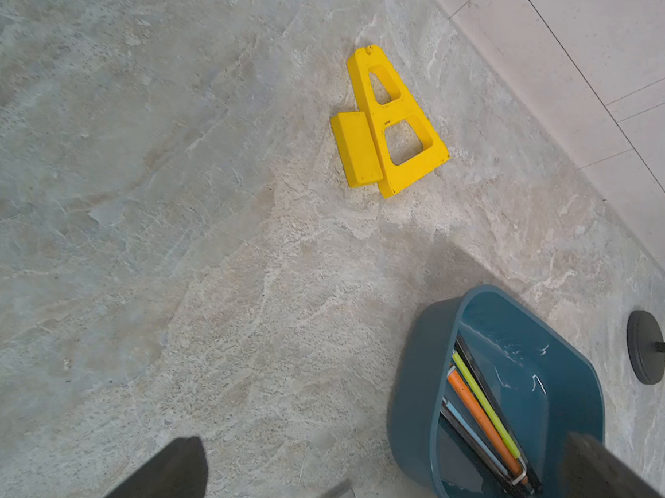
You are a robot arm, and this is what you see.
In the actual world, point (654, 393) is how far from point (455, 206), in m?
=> ~0.523 m
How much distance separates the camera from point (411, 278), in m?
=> It's 0.351 m away.
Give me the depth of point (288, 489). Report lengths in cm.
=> It's roughly 26.9 cm from the lens.
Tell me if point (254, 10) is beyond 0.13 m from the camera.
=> yes
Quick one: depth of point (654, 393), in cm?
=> That's 58.2 cm.
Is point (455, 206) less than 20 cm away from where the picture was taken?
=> no
